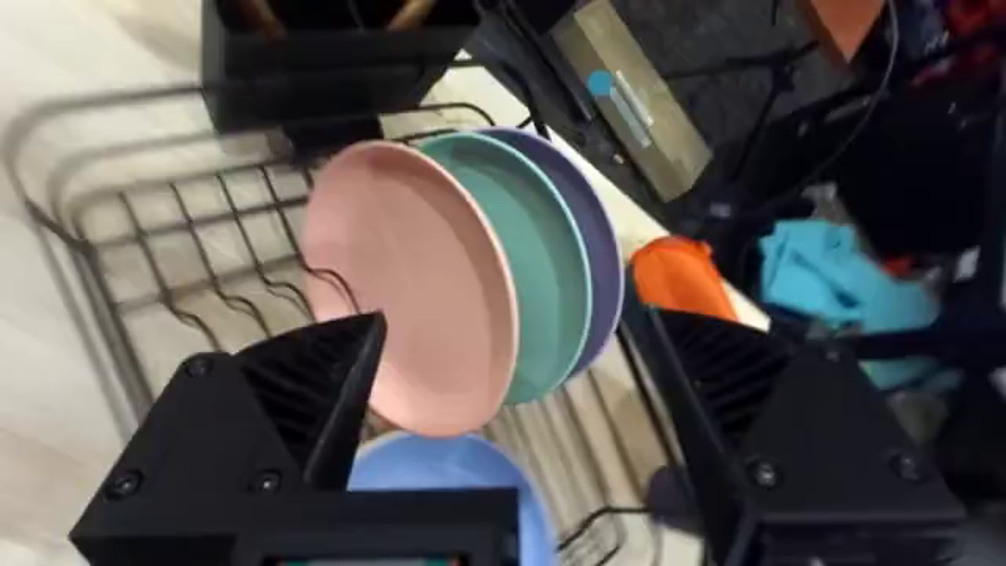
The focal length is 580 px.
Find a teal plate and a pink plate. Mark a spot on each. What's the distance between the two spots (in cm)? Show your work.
Teal plate: at (511, 189), depth ~ 34.9 cm
Pink plate: at (400, 233), depth ~ 34.6 cm
Difference in the image plane ~ 7.2 cm
Depth difference = 34.9 - 34.6 = 0.3 cm
Total distance = sqrt(difference in the image plane**2 + depth difference**2) = sqrt(7.2**2 + 0.3**2) = 7.2 cm
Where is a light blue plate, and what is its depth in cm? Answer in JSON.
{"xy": [406, 461], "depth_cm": 37.0}
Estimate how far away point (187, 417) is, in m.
0.14
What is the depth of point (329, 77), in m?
0.33
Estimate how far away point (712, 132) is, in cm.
220.3
